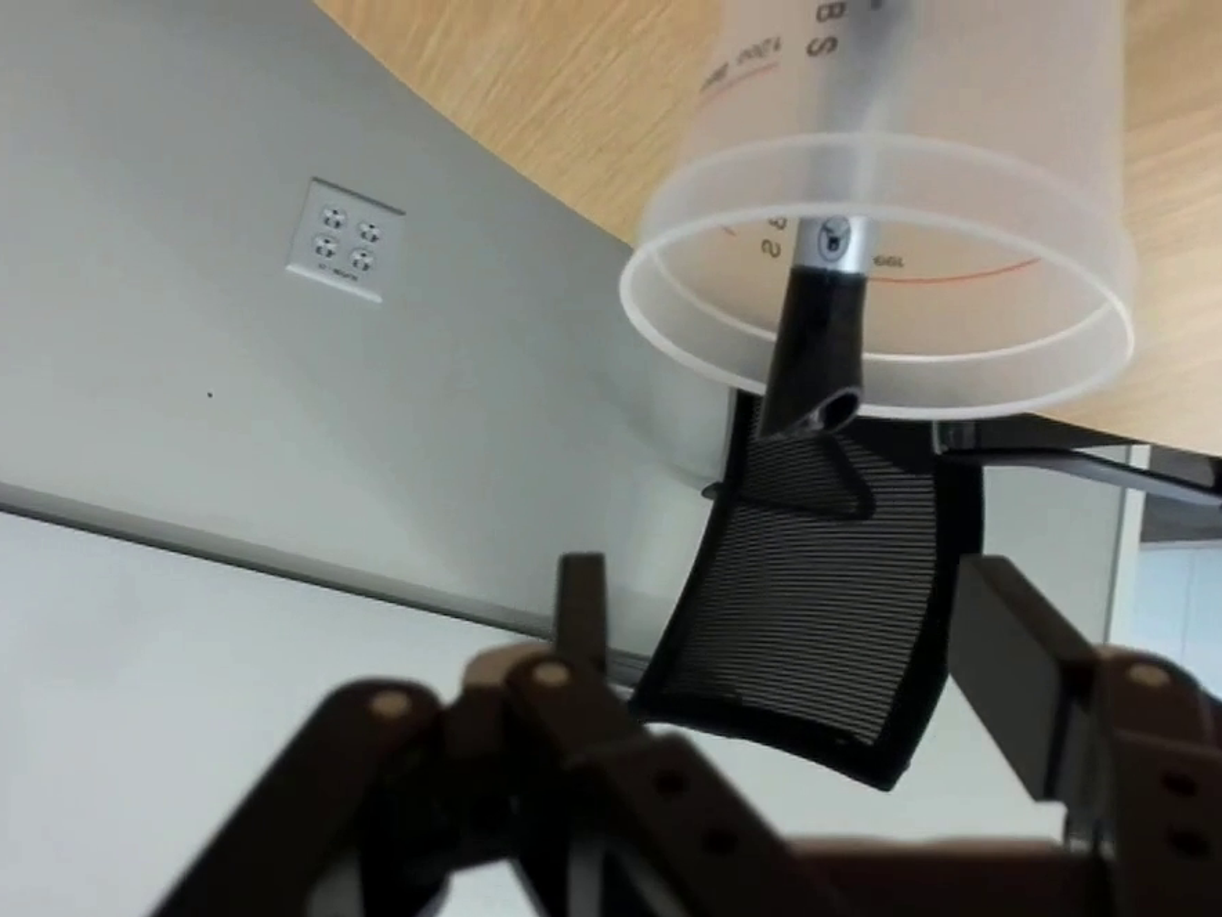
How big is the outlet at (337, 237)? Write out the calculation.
Real size ~ 12.0 cm
Endpoints: (299, 223), (395, 258)
Size in the image = sqrt((395 - 299)**2 + (258 - 223)**2) = 102 px
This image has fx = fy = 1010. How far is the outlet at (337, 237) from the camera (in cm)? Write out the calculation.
Depth = focal length * real size / size in the image = 1010 * 12.0 / 102 = 118.8 cm
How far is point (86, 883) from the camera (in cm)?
106.7
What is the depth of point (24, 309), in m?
1.08
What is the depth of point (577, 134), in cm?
34.9
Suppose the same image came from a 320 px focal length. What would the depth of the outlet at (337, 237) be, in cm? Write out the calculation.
Depth = focal length * real size / size in the image = 320 * 12.0 / 102 = 37.6 cm
